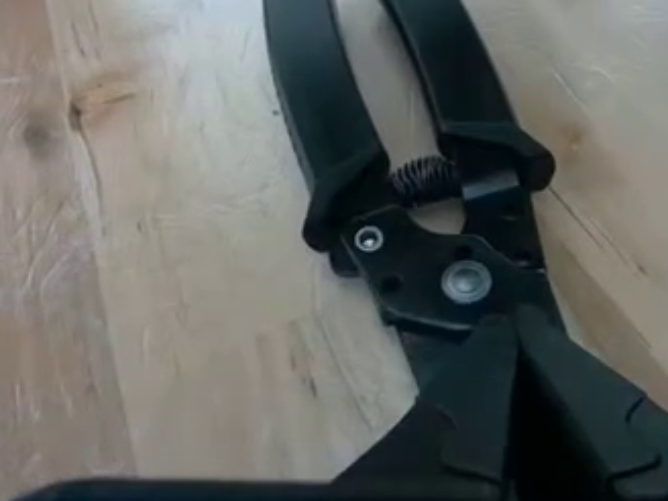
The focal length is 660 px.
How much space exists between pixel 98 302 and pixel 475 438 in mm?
150

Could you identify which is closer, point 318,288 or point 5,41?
point 318,288

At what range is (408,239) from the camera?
0.159 meters

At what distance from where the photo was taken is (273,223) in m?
0.196

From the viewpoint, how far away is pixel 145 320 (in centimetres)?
18.6

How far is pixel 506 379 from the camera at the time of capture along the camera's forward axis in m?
0.078

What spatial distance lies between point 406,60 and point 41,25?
0.509ft

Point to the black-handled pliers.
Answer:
[414,172]

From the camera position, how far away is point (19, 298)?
20.1 centimetres

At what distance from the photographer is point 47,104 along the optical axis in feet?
0.830

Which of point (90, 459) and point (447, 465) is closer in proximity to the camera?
point (447, 465)

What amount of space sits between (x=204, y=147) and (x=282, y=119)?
0.026 m

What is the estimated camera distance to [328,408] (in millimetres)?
157

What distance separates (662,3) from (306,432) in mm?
190

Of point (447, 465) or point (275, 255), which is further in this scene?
point (275, 255)

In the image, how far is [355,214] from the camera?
0.172 m

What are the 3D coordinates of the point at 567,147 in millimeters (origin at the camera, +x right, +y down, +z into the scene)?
(69, -31, 188)

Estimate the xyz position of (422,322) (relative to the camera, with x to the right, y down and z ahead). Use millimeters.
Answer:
(20, 16, 145)
